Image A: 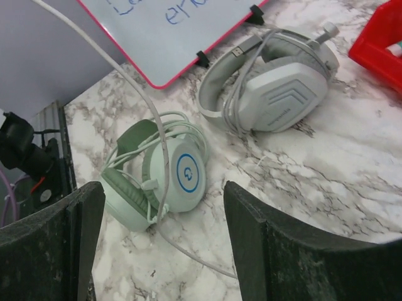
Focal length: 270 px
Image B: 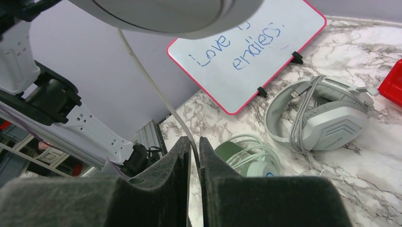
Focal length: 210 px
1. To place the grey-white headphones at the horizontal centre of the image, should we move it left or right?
Left
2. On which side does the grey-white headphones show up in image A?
Right
